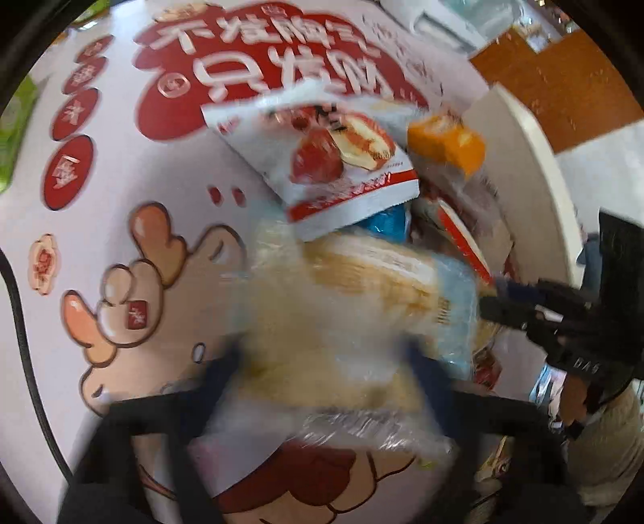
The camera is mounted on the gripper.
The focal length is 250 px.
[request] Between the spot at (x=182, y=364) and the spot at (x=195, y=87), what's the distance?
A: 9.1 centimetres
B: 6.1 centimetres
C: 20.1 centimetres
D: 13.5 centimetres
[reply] C
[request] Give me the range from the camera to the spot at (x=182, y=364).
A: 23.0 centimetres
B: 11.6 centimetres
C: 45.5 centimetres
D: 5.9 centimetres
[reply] B
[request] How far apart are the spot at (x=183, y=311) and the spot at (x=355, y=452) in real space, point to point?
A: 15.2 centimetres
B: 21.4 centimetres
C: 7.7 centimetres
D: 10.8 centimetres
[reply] A
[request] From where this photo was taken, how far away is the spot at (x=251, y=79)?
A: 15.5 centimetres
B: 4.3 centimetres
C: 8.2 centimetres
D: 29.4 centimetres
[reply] A
